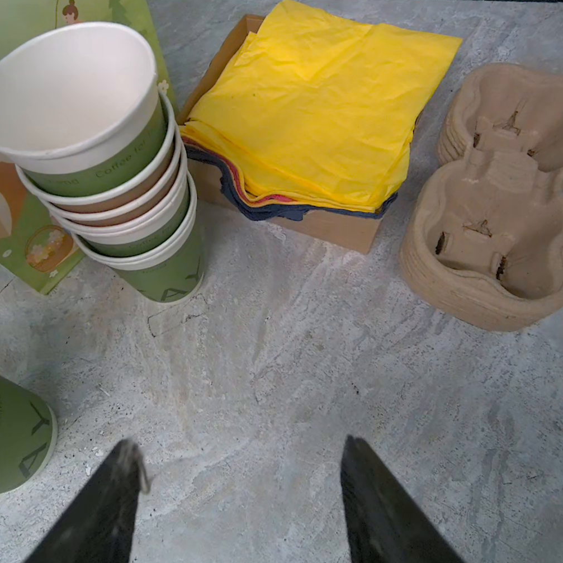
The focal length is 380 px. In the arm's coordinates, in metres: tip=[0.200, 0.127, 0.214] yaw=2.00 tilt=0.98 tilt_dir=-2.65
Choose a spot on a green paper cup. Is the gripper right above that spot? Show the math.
Green paper cup: pixel (10, 436)
Spot straight below the gripper: (259, 471)
Gap right in the picture ≈ -0.154 m
Gap up in the picture ≈ 0.015 m
Picture right, in the arm's axes = (cos(yaw), sin(yaw)) = (cos(2.00), sin(2.00)) = (-0.416, 0.909)
Picture up, in the arm's axes = (-sin(yaw), cos(yaw)) = (-0.909, -0.416)
Move = gap right × picture right + gap up × picture up = -0.154 × (-0.416, 0.909) + 0.015 × (-0.909, -0.416) = (0.050, -0.146) m
Target = tip + move = (0.200, 0.127) + (0.050, -0.146) = (0.250, -0.019) m
Length of the move = √(0.050² + (-0.146)²) = 0.154 m
Lined up (within 0.02 m)? 0.154 ≥ 0.02, so no
